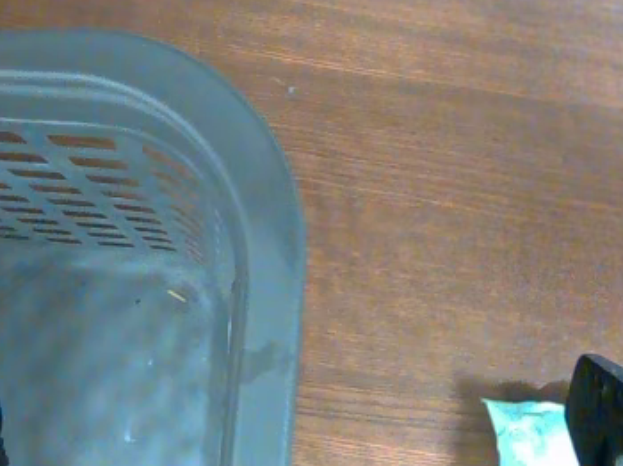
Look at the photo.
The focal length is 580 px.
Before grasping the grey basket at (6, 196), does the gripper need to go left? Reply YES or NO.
YES
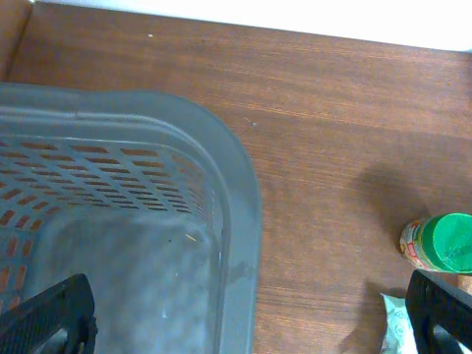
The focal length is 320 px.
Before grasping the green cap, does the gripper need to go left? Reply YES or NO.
NO
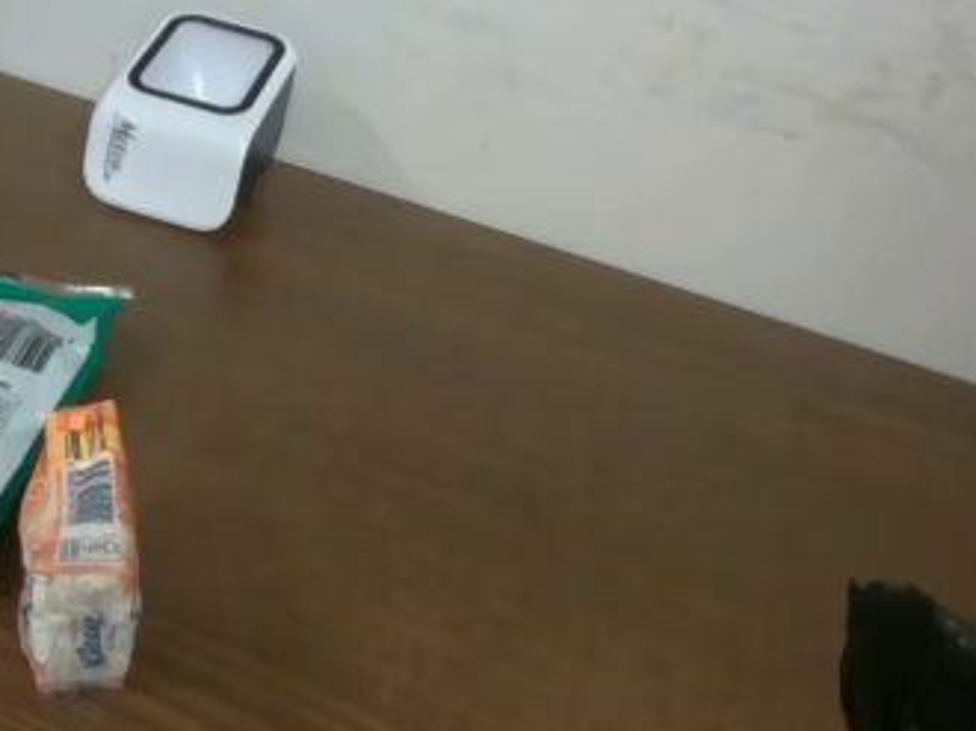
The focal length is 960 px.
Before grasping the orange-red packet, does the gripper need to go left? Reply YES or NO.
YES
